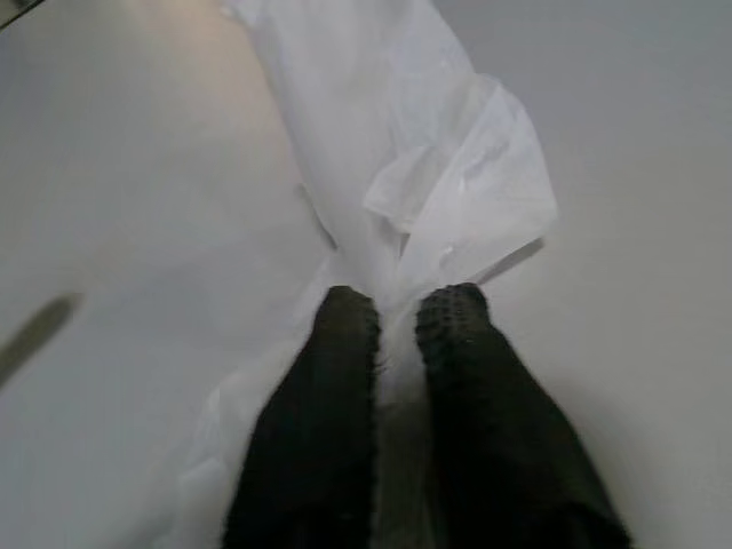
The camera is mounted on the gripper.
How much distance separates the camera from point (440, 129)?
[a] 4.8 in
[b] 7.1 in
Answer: [a] 4.8 in
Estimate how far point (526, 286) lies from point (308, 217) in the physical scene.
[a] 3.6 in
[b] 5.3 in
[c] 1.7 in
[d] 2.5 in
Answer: [d] 2.5 in
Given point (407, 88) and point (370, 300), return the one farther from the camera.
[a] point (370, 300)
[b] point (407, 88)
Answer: [b] point (407, 88)
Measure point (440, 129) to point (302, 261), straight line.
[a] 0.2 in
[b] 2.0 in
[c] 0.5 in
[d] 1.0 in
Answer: [b] 2.0 in
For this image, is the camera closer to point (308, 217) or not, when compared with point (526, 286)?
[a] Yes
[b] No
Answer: [b] No
